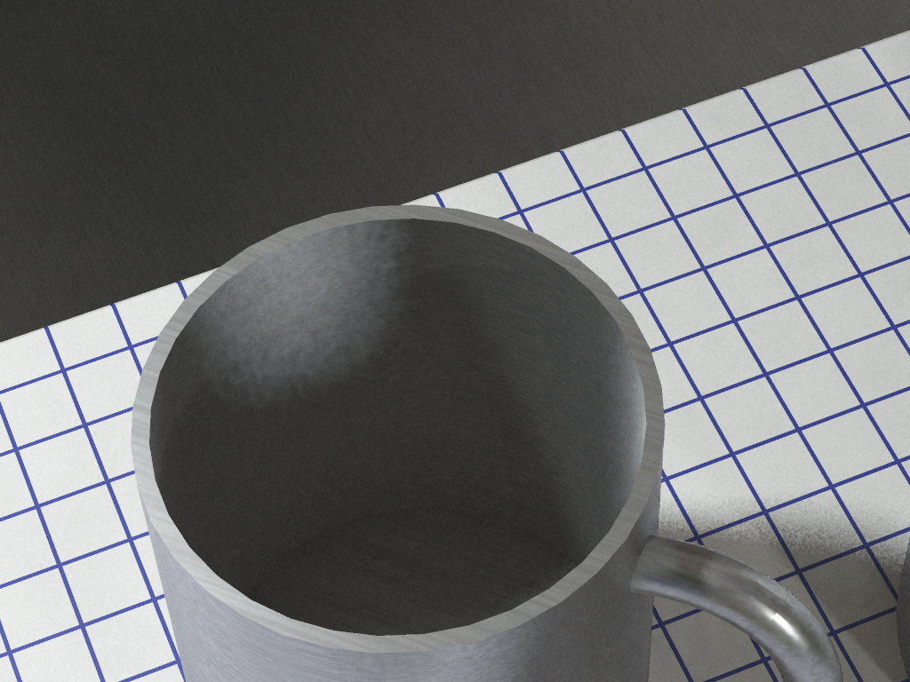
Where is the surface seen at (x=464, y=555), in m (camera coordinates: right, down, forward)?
(0.002, 0.043, 0.519)

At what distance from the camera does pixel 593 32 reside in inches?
61.01

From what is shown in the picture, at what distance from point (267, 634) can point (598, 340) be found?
81 mm

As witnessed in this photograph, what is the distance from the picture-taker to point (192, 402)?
45.1cm

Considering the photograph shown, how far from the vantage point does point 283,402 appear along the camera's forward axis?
48.0 cm

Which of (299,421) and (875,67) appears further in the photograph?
(875,67)

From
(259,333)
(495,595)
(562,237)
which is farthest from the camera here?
(562,237)

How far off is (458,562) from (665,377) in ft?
0.208

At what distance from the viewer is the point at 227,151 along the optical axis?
1.506 metres

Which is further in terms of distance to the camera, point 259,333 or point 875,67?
point 875,67

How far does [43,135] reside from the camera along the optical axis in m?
1.517

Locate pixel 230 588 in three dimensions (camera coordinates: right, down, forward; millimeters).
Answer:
(-35, 39, 407)

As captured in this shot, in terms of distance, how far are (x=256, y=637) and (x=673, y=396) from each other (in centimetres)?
16.0

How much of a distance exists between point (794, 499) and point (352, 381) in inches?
3.97

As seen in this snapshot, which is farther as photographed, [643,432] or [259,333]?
[259,333]

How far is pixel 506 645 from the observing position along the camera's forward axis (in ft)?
1.328

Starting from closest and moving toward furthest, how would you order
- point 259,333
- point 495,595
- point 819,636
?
point 819,636, point 259,333, point 495,595

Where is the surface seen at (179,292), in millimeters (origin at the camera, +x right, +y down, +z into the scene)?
(-60, -10, 563)

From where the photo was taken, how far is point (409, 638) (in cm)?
40.1

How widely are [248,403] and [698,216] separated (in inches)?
5.49

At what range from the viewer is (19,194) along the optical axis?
1.493m

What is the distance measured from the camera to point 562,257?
1.448 feet

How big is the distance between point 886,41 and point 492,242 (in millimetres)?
184
